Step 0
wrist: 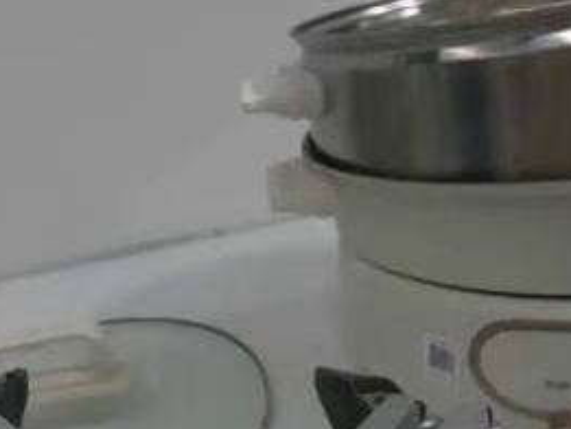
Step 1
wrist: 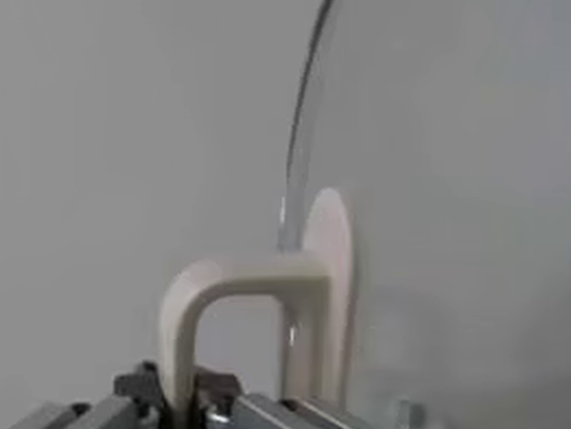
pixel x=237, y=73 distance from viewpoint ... 0.570 m
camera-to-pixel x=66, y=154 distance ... 0.584 m
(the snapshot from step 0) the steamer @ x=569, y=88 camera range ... 0.312 m
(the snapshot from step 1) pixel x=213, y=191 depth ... 0.600 m
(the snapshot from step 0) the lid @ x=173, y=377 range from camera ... 0.512 m
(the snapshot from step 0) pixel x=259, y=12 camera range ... 0.724 m
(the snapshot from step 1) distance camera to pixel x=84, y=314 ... 0.632 m
